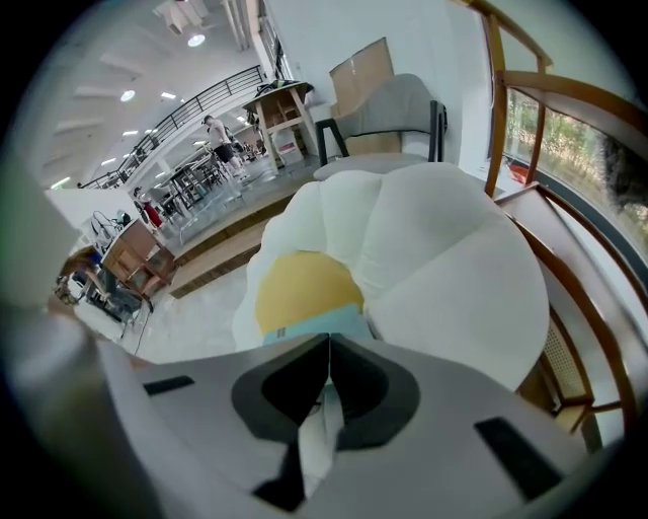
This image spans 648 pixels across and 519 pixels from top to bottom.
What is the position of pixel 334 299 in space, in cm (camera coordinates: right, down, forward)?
(0.8, 11.8, 42.0)

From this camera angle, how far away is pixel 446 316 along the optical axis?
17.2 centimetres

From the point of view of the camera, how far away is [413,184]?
10.09 inches

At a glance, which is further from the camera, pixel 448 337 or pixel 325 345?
pixel 448 337

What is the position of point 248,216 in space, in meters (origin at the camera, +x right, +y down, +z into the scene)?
(-0.676, -0.339, 1.117)

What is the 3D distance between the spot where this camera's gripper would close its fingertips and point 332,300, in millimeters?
318

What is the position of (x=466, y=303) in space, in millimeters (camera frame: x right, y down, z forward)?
(173, 59, 153)

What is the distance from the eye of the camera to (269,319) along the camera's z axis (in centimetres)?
41.6

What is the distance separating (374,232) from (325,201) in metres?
0.216

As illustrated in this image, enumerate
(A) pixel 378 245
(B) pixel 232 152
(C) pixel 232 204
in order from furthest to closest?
(B) pixel 232 152 → (C) pixel 232 204 → (A) pixel 378 245

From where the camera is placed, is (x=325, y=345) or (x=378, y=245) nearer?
(x=325, y=345)

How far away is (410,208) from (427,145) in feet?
1.821

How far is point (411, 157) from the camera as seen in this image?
1.563 ft

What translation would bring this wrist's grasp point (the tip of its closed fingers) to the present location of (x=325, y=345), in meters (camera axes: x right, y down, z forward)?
(0.003, 0.007, -0.011)

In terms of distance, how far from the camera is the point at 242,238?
1.069m

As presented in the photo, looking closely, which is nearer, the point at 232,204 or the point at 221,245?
the point at 221,245

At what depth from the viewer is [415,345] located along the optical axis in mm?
201

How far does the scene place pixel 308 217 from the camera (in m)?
0.544

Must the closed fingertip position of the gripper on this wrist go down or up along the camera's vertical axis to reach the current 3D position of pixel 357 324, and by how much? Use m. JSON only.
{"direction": "down", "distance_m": 0.091}

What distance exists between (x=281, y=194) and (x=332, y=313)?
3.876ft

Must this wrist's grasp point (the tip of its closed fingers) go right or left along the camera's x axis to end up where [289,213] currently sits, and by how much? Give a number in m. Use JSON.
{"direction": "left", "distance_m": 0.167}

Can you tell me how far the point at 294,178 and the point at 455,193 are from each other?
146.2 centimetres

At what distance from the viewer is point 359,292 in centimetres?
44.0

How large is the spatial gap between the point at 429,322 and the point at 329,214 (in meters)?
0.409

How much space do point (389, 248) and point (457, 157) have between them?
1.659 feet

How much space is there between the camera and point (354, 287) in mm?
451

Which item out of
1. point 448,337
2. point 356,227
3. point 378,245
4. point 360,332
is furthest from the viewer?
point 356,227
